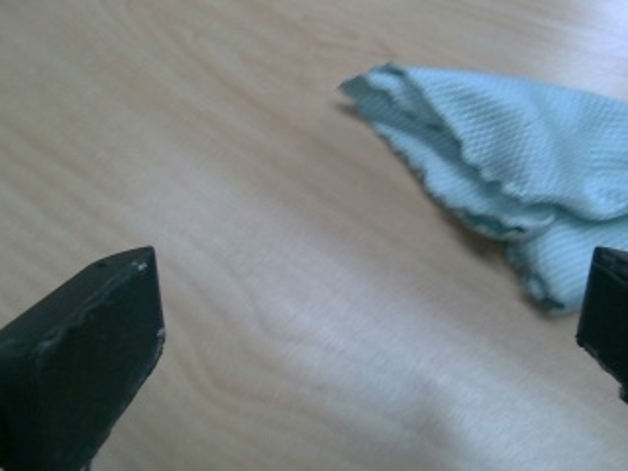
distance from the cloth located at (544, 177) to the spot at (564, 324) (inches) = 2
viewer distance to the cloth located at (544, 177) (inches) = 6
the spot at (523, 205) depth from viewpoint (inches) = 6
